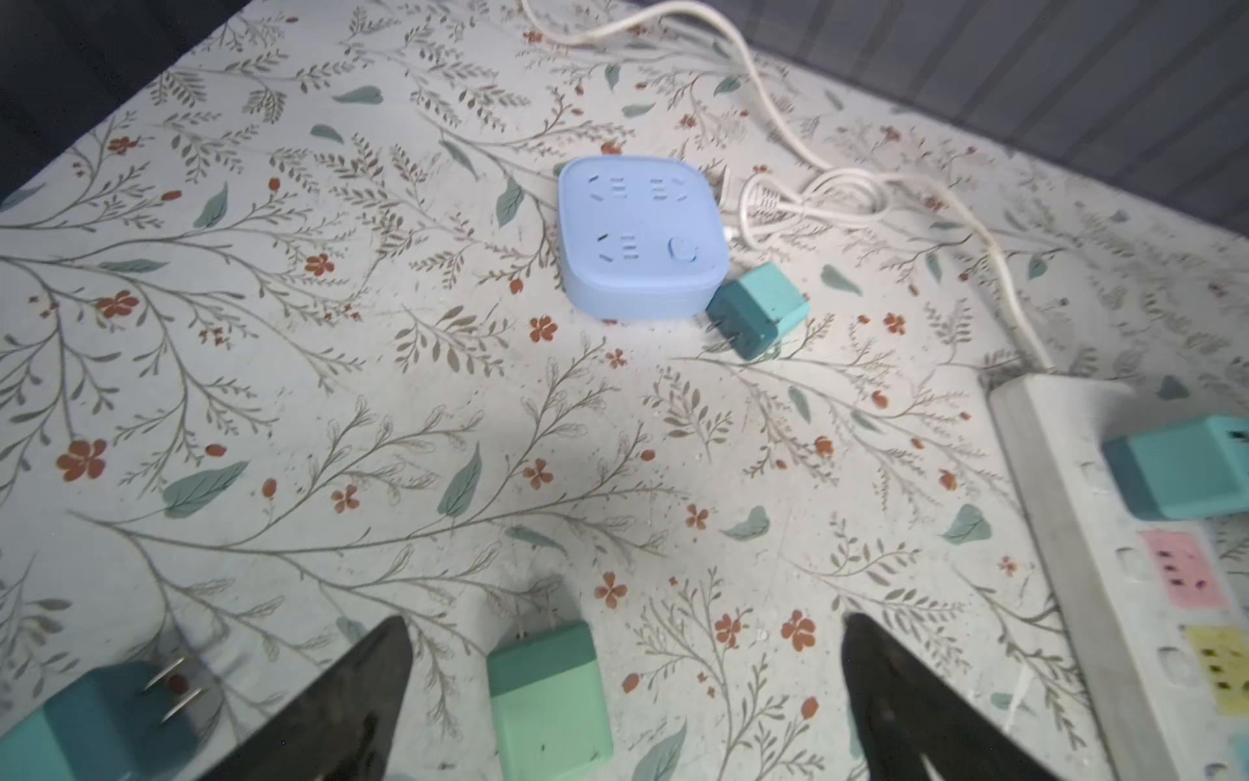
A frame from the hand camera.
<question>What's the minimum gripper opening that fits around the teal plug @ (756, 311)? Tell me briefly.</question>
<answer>0.050 metres, roughly.</answer>
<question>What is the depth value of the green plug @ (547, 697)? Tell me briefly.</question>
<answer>0.164 metres.</answer>
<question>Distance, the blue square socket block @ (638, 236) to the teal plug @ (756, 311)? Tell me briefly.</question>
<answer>I'd say 0.078 metres.</answer>
